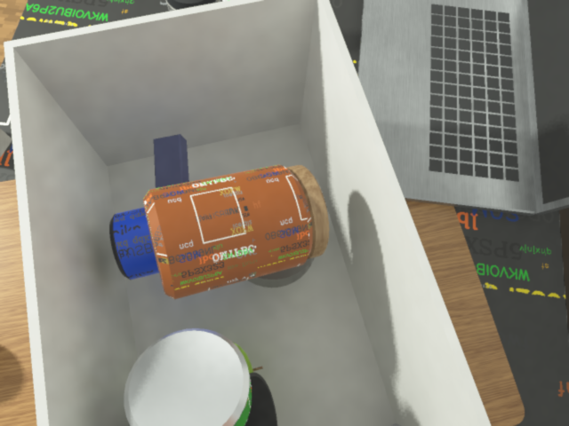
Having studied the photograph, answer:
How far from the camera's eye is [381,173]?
1.096 feet

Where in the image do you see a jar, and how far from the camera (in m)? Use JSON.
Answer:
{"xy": [235, 227], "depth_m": 0.330}

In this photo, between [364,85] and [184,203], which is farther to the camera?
[364,85]

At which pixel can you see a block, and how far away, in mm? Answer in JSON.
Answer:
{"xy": [171, 161], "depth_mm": 416}

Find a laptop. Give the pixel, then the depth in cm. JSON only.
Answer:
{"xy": [471, 99], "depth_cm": 59.5}

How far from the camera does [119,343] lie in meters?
0.435

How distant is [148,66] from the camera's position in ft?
1.349

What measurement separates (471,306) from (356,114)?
0.954 ft

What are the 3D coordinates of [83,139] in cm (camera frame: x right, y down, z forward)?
(-21.4, -7.8, 48.1)

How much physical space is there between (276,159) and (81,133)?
8.79 inches

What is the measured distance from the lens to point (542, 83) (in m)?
0.583

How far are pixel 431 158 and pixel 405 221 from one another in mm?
279

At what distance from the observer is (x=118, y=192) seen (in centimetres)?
54.5

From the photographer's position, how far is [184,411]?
0.294 metres

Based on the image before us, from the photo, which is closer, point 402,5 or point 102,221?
point 102,221

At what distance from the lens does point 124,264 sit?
0.411 meters

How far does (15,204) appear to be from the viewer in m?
0.539

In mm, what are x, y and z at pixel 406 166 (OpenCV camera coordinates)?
(151, -58, 560)

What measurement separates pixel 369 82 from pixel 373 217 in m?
0.284

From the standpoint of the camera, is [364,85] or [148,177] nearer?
[148,177]
